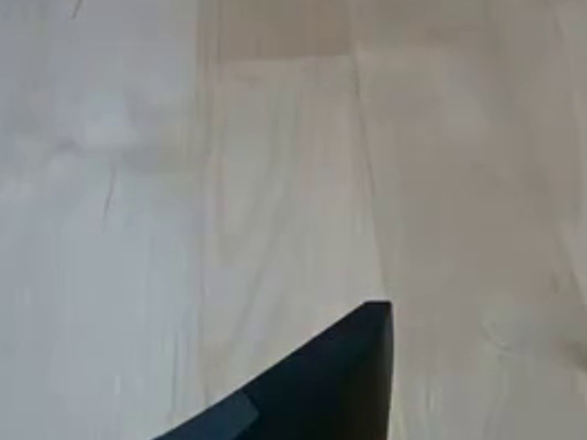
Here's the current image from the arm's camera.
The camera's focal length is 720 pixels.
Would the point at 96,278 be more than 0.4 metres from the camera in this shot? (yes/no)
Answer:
no
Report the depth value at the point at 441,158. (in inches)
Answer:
approx. 8 inches
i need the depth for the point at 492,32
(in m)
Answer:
approx. 0.22 metres
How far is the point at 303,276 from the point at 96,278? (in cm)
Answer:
approx. 5 centimetres
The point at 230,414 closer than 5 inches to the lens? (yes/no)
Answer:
yes
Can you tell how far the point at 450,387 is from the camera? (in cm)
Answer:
approx. 16 centimetres
